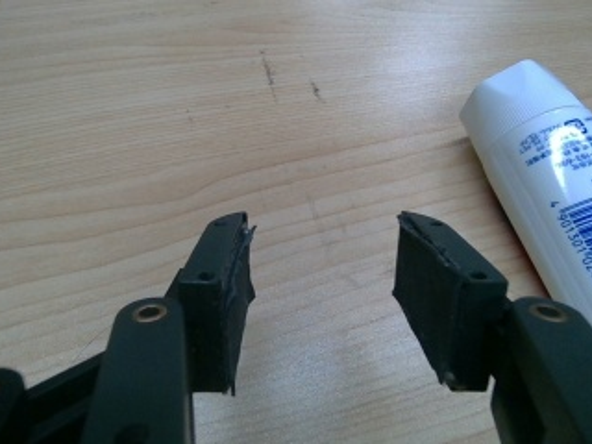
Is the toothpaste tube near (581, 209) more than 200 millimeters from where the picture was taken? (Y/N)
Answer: N
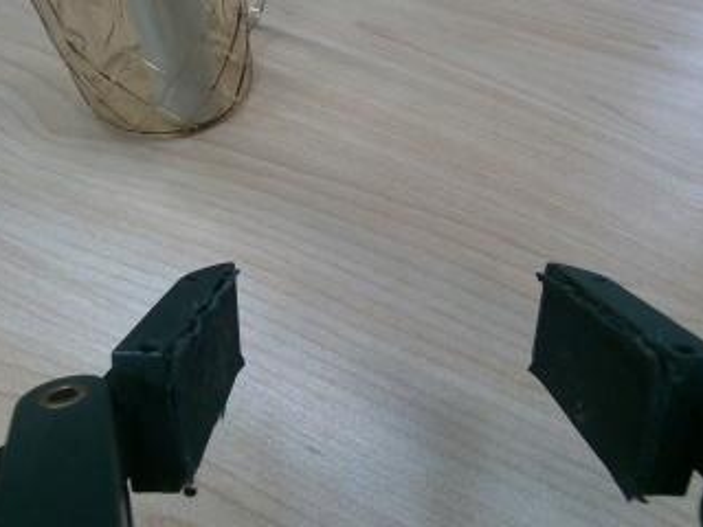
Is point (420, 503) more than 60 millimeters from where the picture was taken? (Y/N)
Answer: Y
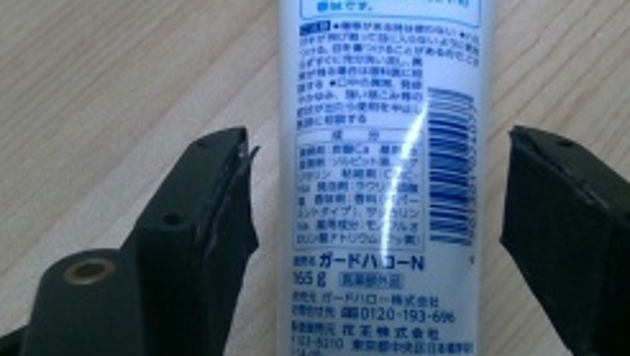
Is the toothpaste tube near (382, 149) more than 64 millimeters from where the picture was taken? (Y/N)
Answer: Y
